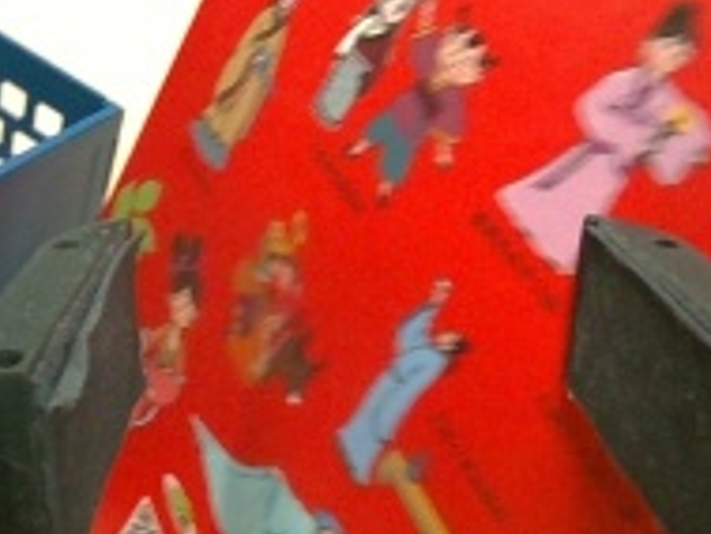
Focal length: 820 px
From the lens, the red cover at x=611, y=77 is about 14 cm away.
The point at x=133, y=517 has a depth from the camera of 21 cm.
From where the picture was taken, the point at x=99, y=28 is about 47 cm away.
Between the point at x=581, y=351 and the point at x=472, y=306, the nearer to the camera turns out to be the point at x=581, y=351.
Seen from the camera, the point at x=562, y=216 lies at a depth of 14 cm.
